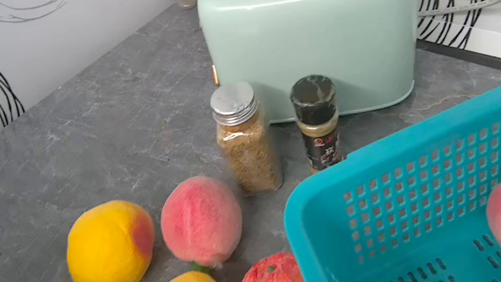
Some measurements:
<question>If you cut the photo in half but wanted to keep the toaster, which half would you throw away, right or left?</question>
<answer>Left.</answer>
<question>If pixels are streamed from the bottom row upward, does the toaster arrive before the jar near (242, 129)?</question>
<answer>No.</answer>
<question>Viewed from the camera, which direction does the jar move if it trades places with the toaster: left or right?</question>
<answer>Right.</answer>
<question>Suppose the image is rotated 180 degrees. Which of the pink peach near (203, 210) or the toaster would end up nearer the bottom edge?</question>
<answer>The toaster.</answer>
